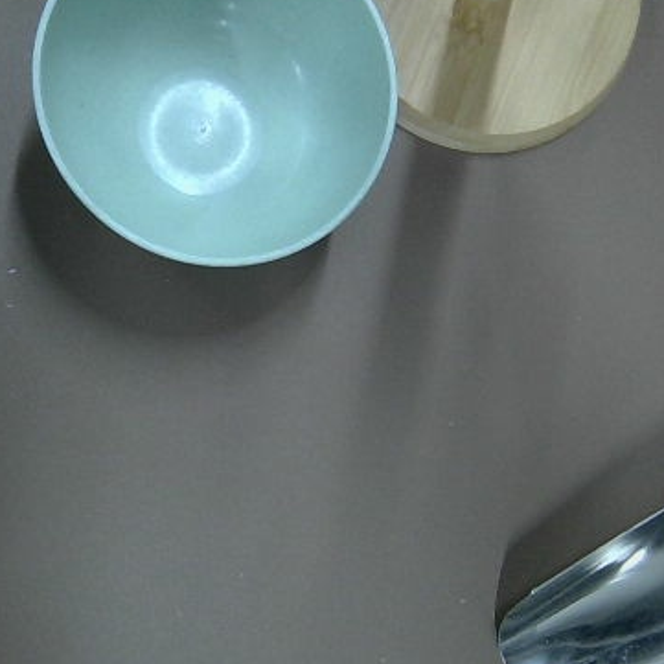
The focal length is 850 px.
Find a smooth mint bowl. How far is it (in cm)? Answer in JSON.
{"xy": [216, 80], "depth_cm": 36.2}
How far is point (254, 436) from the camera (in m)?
0.364
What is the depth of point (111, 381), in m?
0.357
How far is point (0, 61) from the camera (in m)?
0.356
